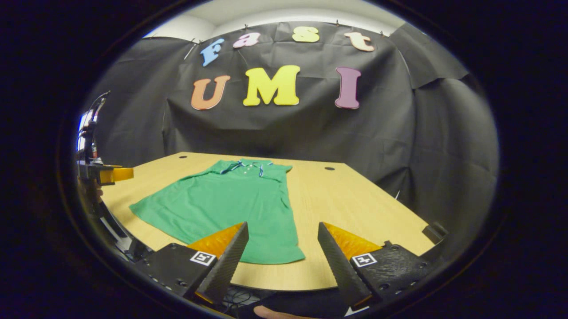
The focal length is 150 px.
Question: The spot at pixel (x=215, y=212) or the spot at pixel (x=266, y=149): which one is nearer the camera?
Answer: The spot at pixel (x=215, y=212).

Question: The spot at pixel (x=310, y=203) or the spot at pixel (x=298, y=93): which one is nearer the camera?
Answer: The spot at pixel (x=310, y=203).

Question: The spot at pixel (x=381, y=180) or the spot at pixel (x=240, y=136): which one is nearer the camera?
Answer: The spot at pixel (x=381, y=180).

Question: I want to know how far the spot at pixel (x=240, y=136) is from the spot at pixel (x=266, y=149). Answer in inches.
Answer: 7.5 in.

Question: Is the spot at pixel (x=321, y=115) out past 13 in from the camera?
Answer: Yes.

Question: Tell me the distance between the spot at pixel (x=321, y=115) and the spot at pixel (x=310, y=203). Answer in inches.
Answer: 23.3 in.

